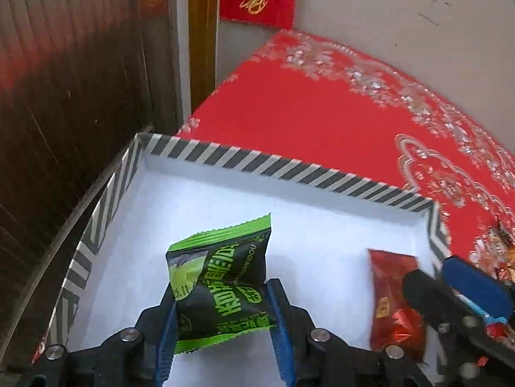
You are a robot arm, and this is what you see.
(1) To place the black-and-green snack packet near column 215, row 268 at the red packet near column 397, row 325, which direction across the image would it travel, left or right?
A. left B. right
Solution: B. right
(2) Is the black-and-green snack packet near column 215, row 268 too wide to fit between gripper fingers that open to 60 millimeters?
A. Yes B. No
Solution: B. No
